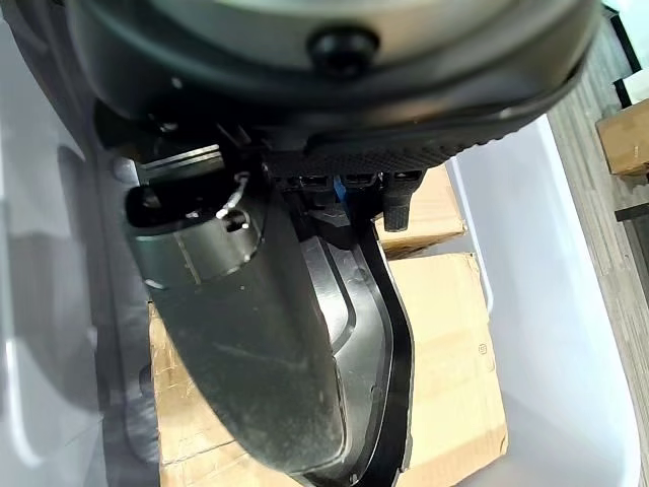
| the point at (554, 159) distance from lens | 8.8in |
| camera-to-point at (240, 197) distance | 2.4in |
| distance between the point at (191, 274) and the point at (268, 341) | 0.9in |
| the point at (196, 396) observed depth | 6.1in |
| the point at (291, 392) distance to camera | 3.0in |
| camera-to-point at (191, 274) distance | 2.4in |
